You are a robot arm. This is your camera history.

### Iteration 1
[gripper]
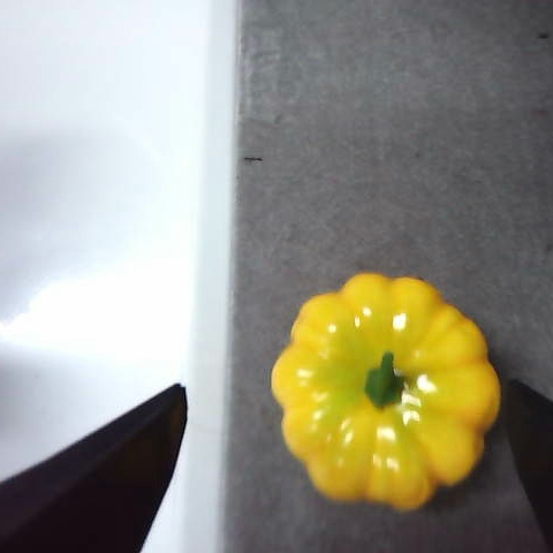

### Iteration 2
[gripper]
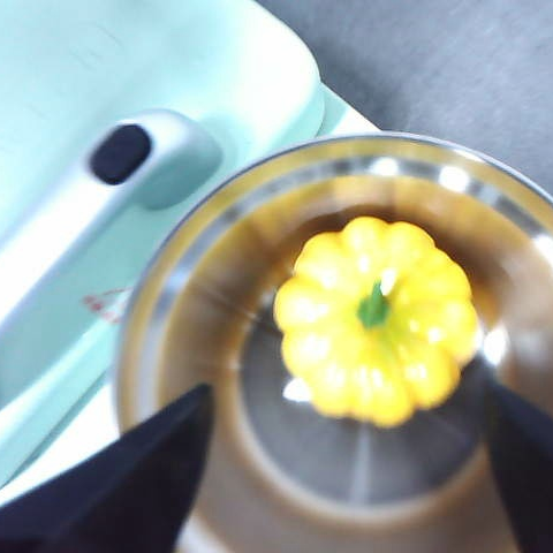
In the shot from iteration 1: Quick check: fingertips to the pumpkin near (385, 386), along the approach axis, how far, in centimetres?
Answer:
I'd say 3.7cm.
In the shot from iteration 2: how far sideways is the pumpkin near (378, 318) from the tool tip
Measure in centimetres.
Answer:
1.1cm right.
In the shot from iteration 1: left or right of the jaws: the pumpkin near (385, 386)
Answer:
Right!
